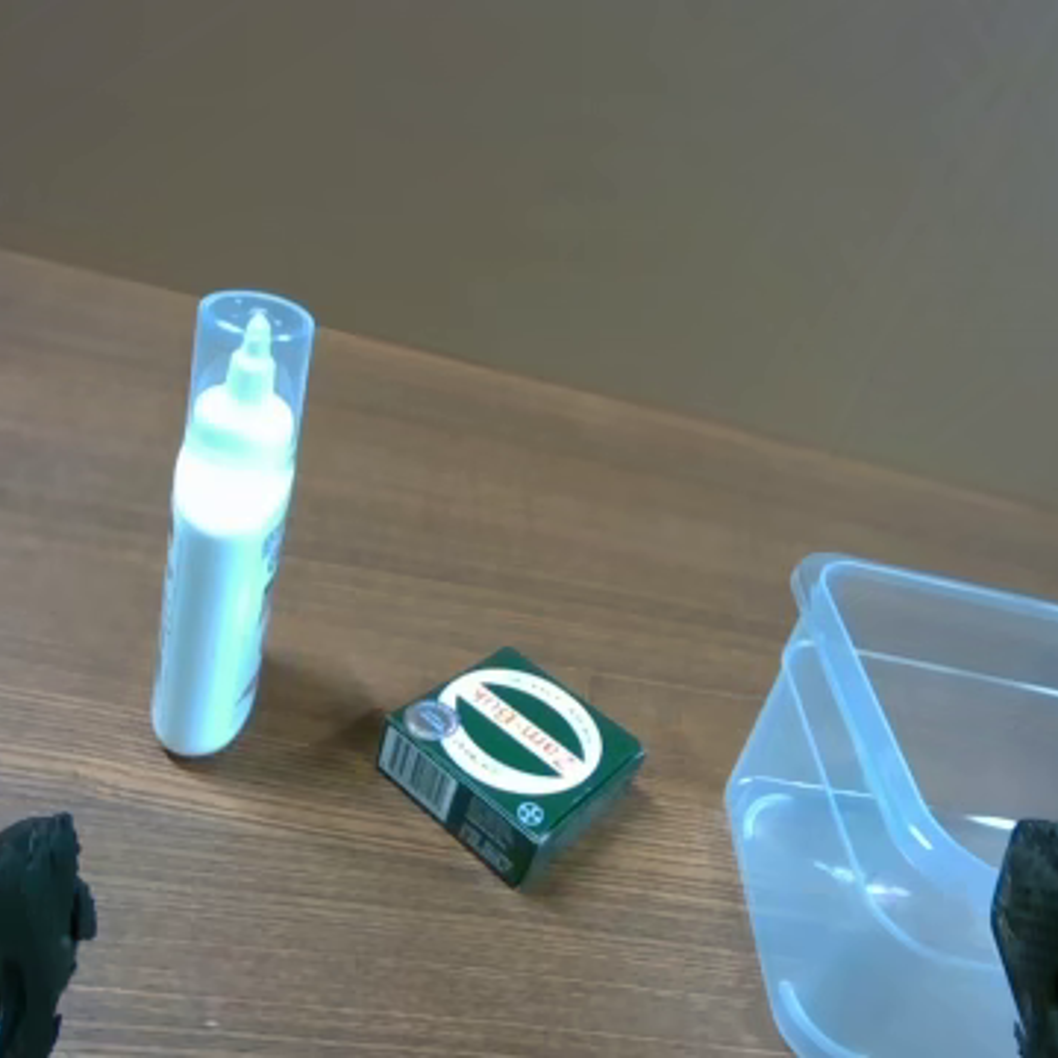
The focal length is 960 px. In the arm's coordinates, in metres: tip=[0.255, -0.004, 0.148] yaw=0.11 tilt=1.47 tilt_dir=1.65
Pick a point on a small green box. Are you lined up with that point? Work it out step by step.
Small green box: at (506, 759)
Where the gripper would land if lowered straight down: below the picture
Error right in the picture ≈ 0.028 m
Error up in the picture ≈ 0.151 m
Picture right, in the arm's axes = (cos(yaw), sin(yaw)) = (cos(0.11), sin(0.11)) = (0.994, 0.110)
Picture up, in the arm's axes = (-sin(yaw), cos(yaw)) = (-0.110, 0.994)
Move = error right × picture right + error up × picture up = 0.028 × (0.994, 0.110) + 0.151 × (-0.110, 0.994) = (0.011, 0.153) m
New position = tip + move = (0.255, -0.004) + (0.011, 0.153) = (0.266, 0.149) m
Length of the move = √(0.011² + 0.153²) = 0.153 m
Lined up (within 0.02 m)? 0.153 ≥ 0.02, so no
